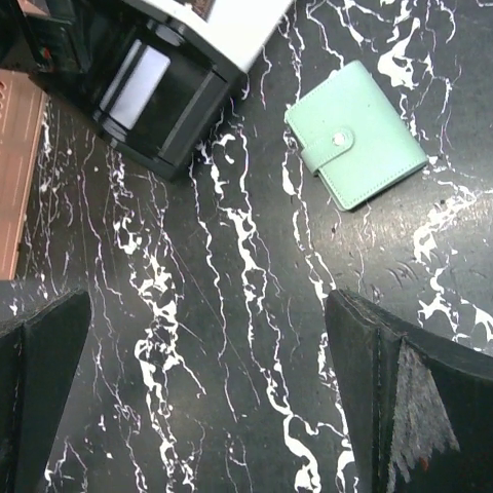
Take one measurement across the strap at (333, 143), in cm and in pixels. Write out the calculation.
Physical size ≈ 4.4 cm
Opposite edges: (306, 164), (350, 131)
Size in the image = √((350 − 306)² + (164 − 131)²) = 55 px
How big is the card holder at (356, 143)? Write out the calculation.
Physical size ≈ 8.1 cm
Opposite edges: (308, 169), (393, 108)
Size in the image = √((393 − 308)² + (169 − 108)²) = 105 px
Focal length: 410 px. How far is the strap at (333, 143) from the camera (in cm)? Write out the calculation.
Depth = focal length × physical size / size in the image = 410 × 4.4 / 55 = 32.8 cm
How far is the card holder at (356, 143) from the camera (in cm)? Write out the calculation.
Depth = focal length × physical size / size in the image = 410 × 8.1 / 105 = 31.6 cm
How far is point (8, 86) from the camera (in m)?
0.45
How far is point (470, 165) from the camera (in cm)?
30.9
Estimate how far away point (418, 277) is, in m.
0.32
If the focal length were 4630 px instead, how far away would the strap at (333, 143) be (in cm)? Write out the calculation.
Depth = focal length × physical size / size in the image = 4630 × 4.4 / 55 = 370.4 cm
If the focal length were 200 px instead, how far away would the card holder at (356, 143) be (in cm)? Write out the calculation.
Depth = focal length × physical size / size in the image = 200 × 8.1 / 105 = 15.4 cm
